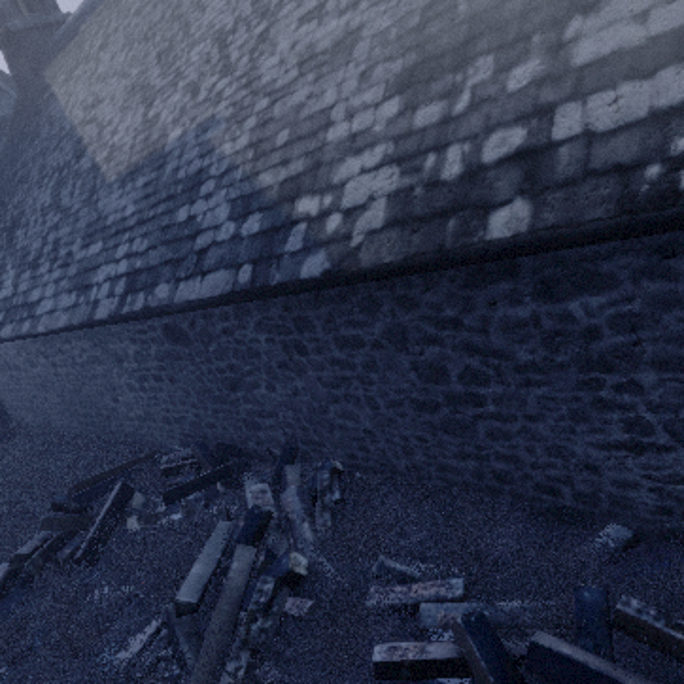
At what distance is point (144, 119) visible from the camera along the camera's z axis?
10.4 m

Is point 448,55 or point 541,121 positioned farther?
point 448,55

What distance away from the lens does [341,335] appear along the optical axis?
614 centimetres

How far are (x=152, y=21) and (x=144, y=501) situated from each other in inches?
342

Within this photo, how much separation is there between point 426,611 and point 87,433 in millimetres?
10101

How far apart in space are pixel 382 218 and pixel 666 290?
2311mm

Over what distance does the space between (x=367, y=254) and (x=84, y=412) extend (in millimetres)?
9660

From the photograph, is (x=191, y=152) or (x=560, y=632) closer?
(x=560, y=632)

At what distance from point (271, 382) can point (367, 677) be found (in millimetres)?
3844

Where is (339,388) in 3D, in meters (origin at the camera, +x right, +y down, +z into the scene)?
(-0.03, 0.53, 6.60)

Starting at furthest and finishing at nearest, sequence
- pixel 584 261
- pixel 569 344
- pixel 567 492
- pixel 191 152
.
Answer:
1. pixel 191 152
2. pixel 567 492
3. pixel 569 344
4. pixel 584 261

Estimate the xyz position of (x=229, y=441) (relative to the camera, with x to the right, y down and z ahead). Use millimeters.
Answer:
(-1679, 1522, 8995)

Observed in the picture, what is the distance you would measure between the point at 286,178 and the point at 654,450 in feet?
14.5

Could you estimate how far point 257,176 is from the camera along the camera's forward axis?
704 centimetres

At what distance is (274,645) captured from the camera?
5.03 metres

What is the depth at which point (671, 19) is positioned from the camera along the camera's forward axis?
3.86 m

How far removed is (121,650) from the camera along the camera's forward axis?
624cm

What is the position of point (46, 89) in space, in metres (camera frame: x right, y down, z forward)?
(-7.73, -6.50, 16.65)

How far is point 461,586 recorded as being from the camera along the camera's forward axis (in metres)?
4.77

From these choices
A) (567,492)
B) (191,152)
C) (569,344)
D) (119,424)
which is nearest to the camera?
(569,344)

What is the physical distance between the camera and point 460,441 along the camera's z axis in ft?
18.9

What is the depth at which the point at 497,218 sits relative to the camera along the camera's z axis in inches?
170
